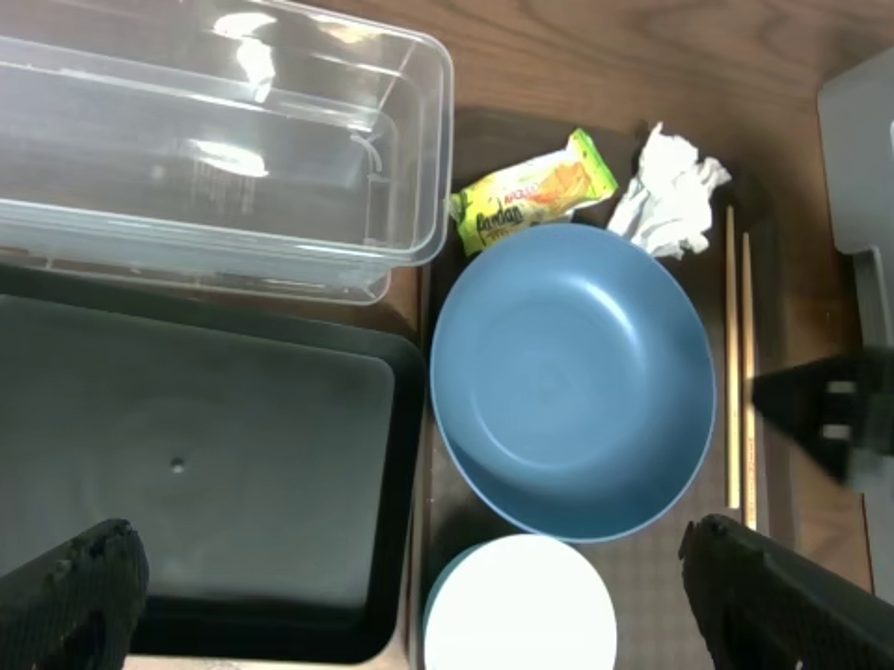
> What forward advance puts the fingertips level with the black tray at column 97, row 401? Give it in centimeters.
22.5 centimeters or so.
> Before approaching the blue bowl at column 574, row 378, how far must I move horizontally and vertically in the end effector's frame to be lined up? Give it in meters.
Shift 0.115 meters right and 0.142 meters down.
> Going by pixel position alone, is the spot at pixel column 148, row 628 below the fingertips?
Yes.
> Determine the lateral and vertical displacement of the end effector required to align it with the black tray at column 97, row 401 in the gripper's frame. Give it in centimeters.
Move 18.1 centimeters left and 11.5 centimeters down.
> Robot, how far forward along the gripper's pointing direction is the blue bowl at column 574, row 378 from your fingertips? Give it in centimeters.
About 29.8 centimeters.
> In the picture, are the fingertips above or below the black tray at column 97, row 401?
In the picture, the fingertips are below the black tray at column 97, row 401.
